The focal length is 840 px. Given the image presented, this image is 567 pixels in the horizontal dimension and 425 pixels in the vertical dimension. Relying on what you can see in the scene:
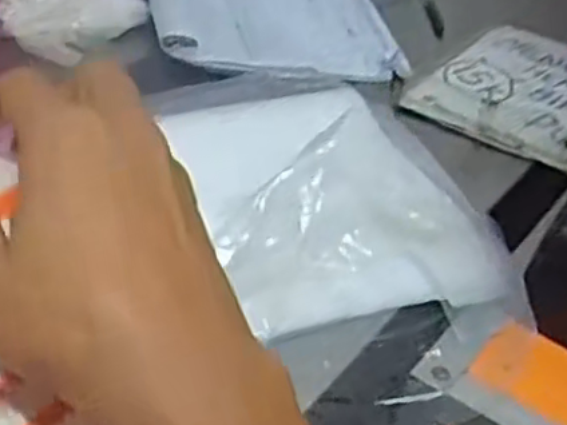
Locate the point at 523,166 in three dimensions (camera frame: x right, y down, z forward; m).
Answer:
(0.173, -0.033, 0.624)

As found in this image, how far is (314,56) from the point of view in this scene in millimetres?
699

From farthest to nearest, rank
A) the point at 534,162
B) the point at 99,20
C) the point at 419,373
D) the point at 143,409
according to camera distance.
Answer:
the point at 99,20 > the point at 534,162 > the point at 419,373 > the point at 143,409

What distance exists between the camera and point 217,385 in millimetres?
223

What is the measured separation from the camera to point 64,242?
23.0 centimetres

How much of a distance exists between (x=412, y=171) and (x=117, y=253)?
0.318m

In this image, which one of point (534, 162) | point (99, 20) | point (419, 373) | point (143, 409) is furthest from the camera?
point (99, 20)

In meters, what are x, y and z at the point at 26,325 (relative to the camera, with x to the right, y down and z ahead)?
(-0.071, 0.031, 0.230)

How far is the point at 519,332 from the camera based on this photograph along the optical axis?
1.555 feet

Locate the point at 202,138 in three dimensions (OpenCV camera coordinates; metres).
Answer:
(-0.065, -0.059, 0.672)

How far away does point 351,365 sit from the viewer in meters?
0.452

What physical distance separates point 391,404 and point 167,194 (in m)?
0.228

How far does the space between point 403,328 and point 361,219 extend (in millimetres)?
78

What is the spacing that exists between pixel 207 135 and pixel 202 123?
0.42 inches

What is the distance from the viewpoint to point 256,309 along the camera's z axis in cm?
39.7

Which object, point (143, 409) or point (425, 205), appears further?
point (425, 205)

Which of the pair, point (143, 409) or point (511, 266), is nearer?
point (143, 409)

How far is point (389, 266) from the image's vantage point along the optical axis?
1.613ft

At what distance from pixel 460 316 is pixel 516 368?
4.2cm

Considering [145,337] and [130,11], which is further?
[130,11]

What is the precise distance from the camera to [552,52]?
747mm

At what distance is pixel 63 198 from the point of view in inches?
9.24

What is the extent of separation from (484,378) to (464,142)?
241 millimetres
